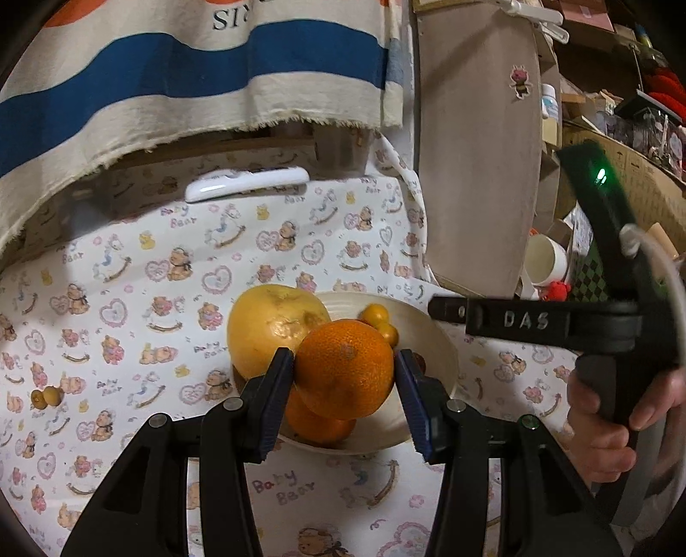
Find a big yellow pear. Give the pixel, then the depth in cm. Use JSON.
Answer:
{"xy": [275, 330], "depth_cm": 16.7}

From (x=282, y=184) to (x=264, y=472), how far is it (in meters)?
0.270

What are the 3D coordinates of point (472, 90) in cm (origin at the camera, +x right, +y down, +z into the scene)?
(18.5, -27.6, 26.1)

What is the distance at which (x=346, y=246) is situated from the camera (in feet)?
1.204

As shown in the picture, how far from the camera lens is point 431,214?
0.400 m

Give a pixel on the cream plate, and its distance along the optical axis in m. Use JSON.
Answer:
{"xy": [433, 343], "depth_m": 0.236}

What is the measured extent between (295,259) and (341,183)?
118 mm

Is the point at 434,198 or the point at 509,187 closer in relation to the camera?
the point at 509,187

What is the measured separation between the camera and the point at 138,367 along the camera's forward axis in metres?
0.210

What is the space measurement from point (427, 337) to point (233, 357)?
0.583 feet

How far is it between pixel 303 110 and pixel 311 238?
6.57 inches

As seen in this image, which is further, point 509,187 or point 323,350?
point 509,187

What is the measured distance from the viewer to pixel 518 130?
0.782 ft

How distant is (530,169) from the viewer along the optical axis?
24.8cm

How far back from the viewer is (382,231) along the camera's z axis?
0.399m

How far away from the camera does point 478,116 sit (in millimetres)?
274

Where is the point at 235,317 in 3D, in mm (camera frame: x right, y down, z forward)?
(-78, 23, 181)

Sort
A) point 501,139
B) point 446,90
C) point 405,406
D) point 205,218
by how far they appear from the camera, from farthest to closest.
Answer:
point 446,90 > point 501,139 > point 205,218 > point 405,406

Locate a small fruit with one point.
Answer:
(45, 396)

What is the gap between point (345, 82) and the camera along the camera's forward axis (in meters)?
0.205
